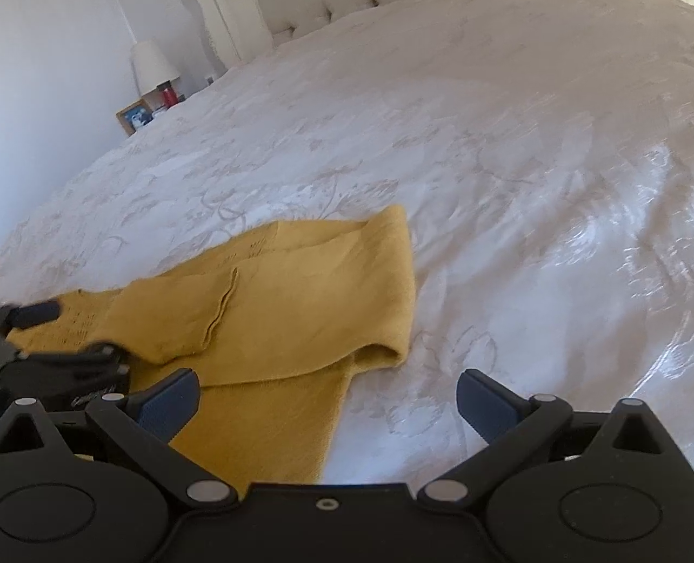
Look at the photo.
Operator: How far away from the viewer does the spot at pixel x=347, y=142 sit in cm? Just the number.
Robot: 44.8
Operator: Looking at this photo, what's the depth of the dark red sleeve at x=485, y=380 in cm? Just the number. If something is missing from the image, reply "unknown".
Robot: unknown
Operator: Point to the garment. If something is missing from the image, reply "unknown".
Robot: x=298, y=316
